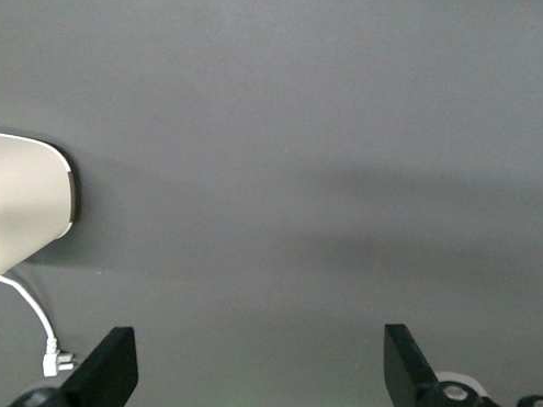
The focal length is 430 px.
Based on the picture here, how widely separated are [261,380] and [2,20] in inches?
22.99

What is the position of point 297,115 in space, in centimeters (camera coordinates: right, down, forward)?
(3.2, -10.5, 50.6)

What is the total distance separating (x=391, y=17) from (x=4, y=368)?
754mm

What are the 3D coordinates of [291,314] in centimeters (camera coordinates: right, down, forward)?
(2.8, 15.4, 59.6)

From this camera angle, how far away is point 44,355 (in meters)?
0.667

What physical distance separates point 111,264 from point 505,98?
0.549 meters

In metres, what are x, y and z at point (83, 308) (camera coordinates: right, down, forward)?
(-0.273, 0.153, 0.631)

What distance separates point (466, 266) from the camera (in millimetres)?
544

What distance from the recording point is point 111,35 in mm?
500

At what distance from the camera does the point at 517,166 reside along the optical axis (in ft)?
1.626

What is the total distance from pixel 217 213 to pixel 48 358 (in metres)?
0.353

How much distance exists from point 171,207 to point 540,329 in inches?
20.54

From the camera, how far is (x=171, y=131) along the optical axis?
530 millimetres

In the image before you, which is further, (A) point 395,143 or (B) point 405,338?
(A) point 395,143

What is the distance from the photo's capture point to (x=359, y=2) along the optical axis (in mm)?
458

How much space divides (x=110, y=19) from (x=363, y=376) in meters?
0.580

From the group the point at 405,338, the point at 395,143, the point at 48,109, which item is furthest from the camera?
the point at 48,109

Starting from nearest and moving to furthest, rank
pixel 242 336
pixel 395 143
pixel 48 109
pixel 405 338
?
pixel 405 338 → pixel 395 143 → pixel 48 109 → pixel 242 336

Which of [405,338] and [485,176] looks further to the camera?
[485,176]

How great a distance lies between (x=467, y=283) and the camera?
552mm

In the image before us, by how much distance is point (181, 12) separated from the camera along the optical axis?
483mm

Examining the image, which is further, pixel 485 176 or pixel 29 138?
pixel 29 138

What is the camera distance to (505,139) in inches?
19.19
